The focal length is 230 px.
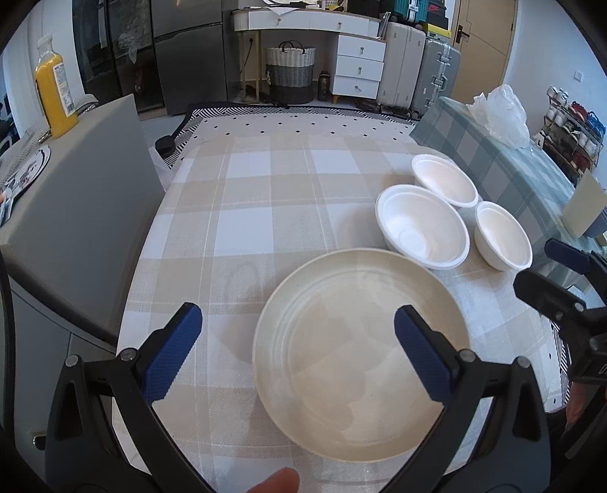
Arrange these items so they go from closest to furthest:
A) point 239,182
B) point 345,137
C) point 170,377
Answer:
point 170,377
point 239,182
point 345,137

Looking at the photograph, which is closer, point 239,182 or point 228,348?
point 228,348

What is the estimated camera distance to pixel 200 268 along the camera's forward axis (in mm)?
296

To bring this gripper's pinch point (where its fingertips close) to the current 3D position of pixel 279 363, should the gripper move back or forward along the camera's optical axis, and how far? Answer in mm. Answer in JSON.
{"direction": "forward", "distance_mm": 86}

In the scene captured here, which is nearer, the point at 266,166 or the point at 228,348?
the point at 228,348

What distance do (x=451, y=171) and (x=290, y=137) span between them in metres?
0.385

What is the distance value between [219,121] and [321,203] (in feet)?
5.067

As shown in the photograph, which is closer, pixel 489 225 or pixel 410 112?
pixel 489 225

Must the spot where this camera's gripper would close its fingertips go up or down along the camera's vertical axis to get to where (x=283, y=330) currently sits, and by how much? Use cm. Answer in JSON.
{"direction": "down", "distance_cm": 7.0}

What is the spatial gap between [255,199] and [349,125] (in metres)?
1.477

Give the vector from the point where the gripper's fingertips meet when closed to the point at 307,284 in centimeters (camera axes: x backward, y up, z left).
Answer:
(-13.2, -2.2, -1.1)

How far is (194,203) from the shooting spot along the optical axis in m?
0.375

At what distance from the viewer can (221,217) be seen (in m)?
0.356

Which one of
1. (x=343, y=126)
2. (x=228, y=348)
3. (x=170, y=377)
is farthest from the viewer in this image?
(x=343, y=126)

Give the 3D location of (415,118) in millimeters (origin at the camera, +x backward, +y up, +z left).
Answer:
(-1830, 1115, -1126)

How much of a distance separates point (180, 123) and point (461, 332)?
2028mm

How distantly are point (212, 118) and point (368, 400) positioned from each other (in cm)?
192.3

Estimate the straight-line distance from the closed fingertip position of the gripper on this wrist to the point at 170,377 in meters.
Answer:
0.083

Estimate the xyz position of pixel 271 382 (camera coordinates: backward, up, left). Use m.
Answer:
(-0.193, -0.145, 0.026)

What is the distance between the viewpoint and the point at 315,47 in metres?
1.533

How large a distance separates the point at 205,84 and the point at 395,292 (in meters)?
1.968

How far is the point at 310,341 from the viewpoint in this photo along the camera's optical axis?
235mm

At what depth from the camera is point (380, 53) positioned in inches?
53.72

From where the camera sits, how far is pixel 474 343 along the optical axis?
0.225 m

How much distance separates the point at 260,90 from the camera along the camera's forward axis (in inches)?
74.49

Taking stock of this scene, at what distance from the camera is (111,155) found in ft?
1.322

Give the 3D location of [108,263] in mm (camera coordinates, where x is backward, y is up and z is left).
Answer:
(-417, -69, 454)
